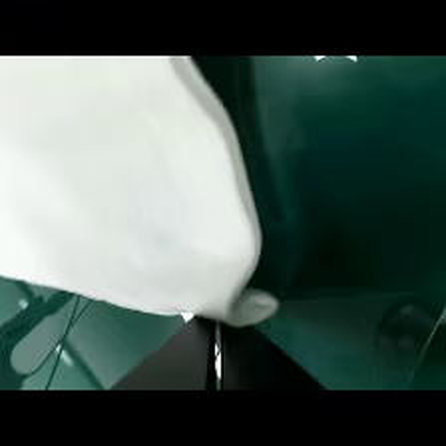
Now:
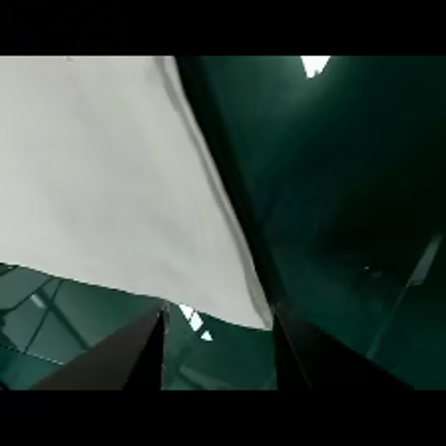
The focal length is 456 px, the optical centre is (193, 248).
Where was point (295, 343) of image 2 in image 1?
on the gripper
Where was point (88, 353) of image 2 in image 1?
on the gripper
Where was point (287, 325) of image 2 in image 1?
on the gripper
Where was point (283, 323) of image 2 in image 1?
on the gripper
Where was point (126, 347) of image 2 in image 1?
on the gripper
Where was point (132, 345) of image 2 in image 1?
on the gripper
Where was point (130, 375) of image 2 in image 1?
on the gripper
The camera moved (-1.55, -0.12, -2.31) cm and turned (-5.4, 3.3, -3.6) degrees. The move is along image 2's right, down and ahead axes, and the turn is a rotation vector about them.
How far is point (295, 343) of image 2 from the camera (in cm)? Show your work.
In image 1: it moves with the camera, so can't triangulate
Estimated depth ≈ 13.8 cm
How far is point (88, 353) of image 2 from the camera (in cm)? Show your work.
In image 1: it moves with the camera, so can't triangulate
Estimated depth ≈ 12.3 cm
